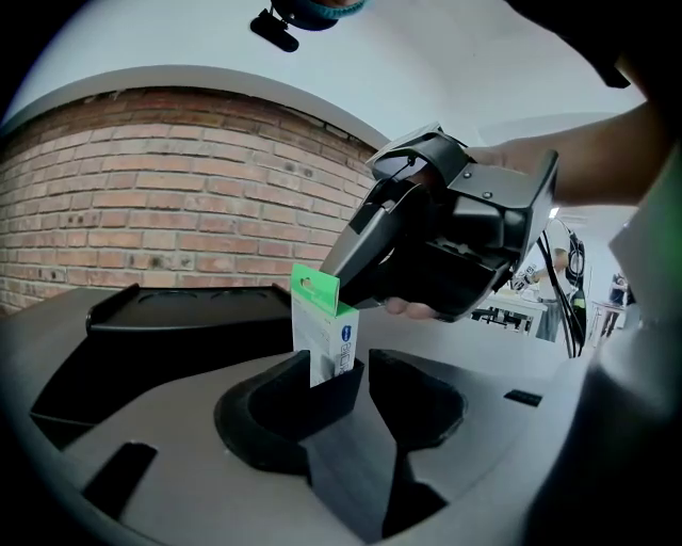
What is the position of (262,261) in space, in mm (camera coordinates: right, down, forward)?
(-258, -32, 487)

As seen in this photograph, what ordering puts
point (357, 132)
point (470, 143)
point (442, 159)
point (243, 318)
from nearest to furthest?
point (442, 159) < point (243, 318) < point (357, 132) < point (470, 143)

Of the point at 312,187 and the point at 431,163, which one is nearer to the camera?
the point at 431,163

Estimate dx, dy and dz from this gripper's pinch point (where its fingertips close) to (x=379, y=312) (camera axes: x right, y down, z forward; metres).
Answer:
(0.095, 0.061, 0.319)

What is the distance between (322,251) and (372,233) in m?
0.502

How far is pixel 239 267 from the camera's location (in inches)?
17.64

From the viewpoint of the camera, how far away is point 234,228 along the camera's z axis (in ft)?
1.403

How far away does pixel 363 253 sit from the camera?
0.117 meters

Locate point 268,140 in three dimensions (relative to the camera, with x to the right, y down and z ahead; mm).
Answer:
(-255, -452, 430)

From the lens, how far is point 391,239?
11.8cm

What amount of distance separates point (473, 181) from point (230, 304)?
276 mm

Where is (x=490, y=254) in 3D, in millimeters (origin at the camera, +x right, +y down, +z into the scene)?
(112, -13, 95)

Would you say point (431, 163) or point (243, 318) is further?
point (243, 318)

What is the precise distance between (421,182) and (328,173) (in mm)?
576

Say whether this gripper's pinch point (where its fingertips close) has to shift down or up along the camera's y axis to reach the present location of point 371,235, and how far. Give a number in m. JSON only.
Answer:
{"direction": "up", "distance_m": 0.080}

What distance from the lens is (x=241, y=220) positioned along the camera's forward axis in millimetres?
434

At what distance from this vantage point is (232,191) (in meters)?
0.406

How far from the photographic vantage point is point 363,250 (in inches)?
4.59

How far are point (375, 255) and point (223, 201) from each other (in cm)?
51.4

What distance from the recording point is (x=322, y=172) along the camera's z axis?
55.9 centimetres

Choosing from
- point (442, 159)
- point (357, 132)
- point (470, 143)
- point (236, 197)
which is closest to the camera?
point (442, 159)

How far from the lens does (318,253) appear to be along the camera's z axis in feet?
1.948

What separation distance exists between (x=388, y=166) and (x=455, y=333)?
0.401 meters

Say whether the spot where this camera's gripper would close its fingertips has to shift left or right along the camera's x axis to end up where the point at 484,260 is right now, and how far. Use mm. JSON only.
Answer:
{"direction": "right", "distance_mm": 99}

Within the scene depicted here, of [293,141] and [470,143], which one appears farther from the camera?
[470,143]

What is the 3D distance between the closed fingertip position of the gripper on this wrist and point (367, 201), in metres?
0.114

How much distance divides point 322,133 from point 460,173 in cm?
67.6
